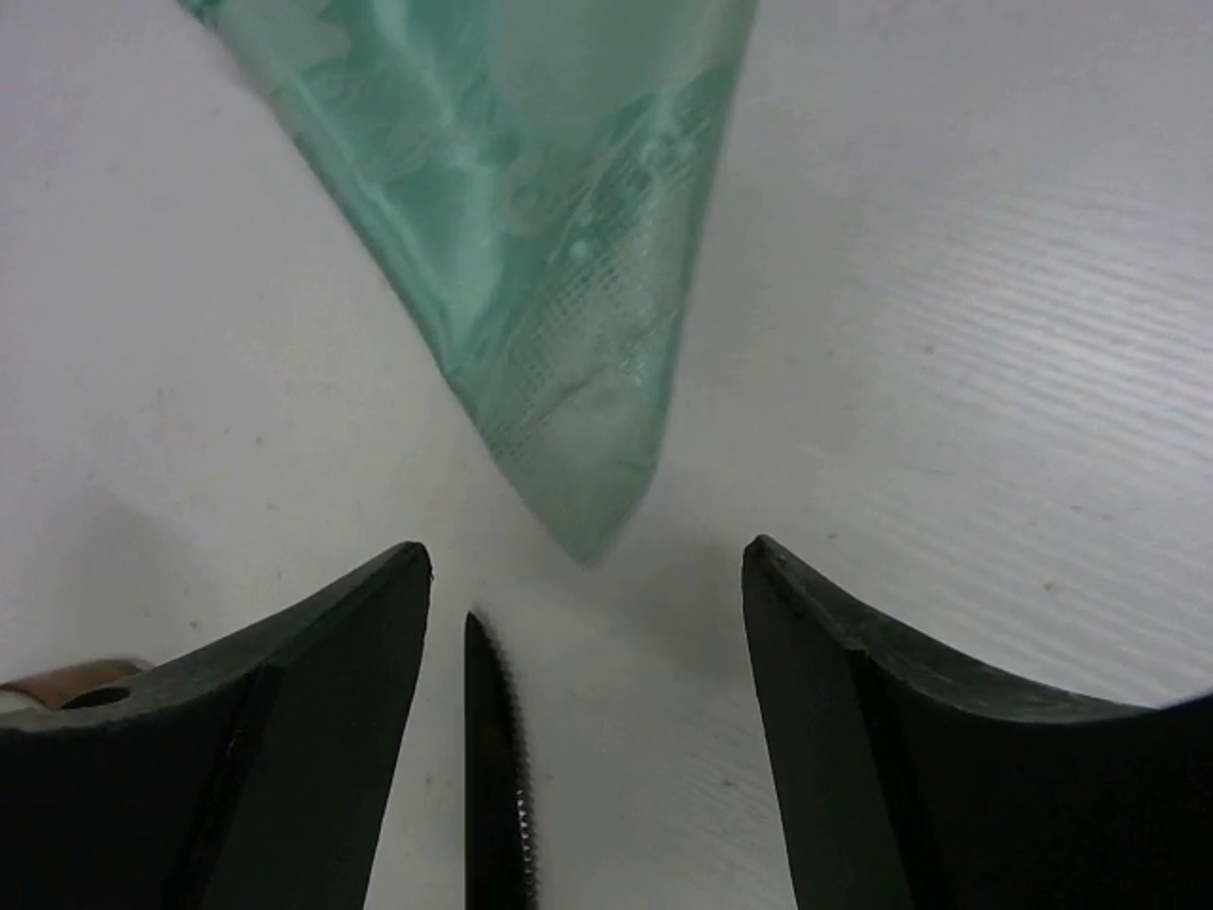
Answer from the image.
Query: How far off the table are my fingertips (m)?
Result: 0.037 m
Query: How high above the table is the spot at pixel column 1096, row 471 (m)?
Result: 0.000 m
